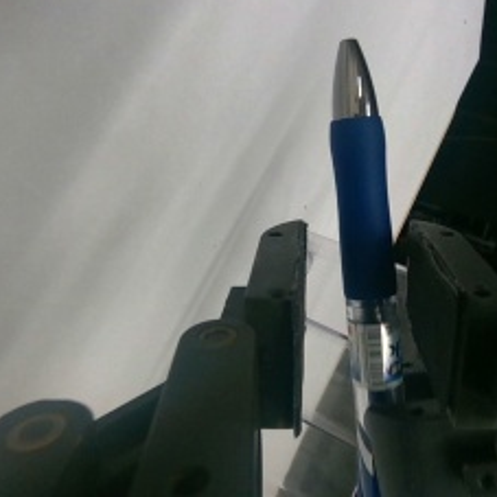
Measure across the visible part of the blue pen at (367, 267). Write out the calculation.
Actual span ≈ 1.0 cm
Endpoints: (343, 269), (393, 265)
Span in pixels = √((393 − 343)² + (269 − 265)²) = 50 px
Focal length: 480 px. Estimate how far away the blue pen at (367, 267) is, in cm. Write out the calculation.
Distance from the camera = focal length × actual span ÷ span in pixels = 480 × 1.0 ÷ 50 = 9.6 cm
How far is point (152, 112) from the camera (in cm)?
14.6
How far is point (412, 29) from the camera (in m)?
0.326
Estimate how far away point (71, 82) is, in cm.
11.9
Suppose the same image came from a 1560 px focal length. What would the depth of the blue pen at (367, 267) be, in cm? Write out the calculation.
Distance from the camera = focal length × actual span ÷ span in pixels = 1560 × 1.0 ÷ 50 = 31.2 cm
